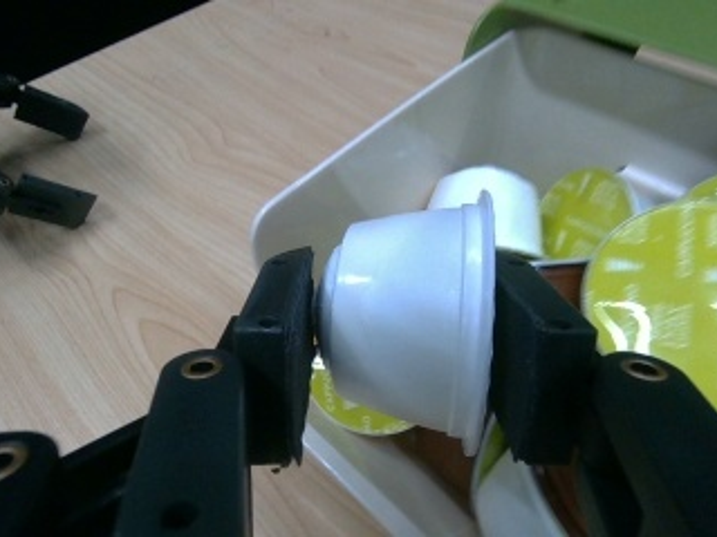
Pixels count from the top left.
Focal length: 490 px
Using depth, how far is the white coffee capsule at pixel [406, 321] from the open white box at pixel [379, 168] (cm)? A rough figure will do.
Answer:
9
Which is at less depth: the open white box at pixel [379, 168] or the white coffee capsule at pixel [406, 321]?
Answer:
white coffee capsule
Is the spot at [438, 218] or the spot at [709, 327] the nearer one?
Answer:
spot at [438, 218]
